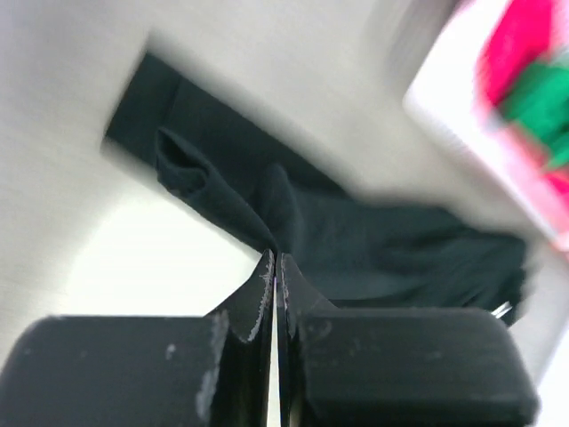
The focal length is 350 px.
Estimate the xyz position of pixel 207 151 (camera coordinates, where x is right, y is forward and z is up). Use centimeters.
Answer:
(-7.5, 33.5, 6.1)

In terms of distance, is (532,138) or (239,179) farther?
(532,138)

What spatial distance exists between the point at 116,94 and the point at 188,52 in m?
0.07

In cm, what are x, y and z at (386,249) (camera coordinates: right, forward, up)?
(13.0, 44.9, -4.4)

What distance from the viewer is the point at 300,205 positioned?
0.38 meters

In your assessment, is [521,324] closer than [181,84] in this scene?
No

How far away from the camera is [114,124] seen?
295mm

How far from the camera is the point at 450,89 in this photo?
447 millimetres

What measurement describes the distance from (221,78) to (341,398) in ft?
1.10

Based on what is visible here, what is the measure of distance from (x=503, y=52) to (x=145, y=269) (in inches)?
19.47

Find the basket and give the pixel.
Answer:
(444, 98)

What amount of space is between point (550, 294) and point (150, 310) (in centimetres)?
72.5

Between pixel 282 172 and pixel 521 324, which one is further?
pixel 521 324

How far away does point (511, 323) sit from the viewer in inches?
23.73

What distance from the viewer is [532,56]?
45.0 cm

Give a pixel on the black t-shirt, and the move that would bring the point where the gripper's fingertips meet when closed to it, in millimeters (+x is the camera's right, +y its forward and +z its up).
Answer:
[373, 250], offset (115, 290, -26)

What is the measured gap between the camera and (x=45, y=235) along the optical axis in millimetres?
288

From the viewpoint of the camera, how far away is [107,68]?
28.6 centimetres

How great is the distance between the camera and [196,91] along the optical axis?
1.044ft
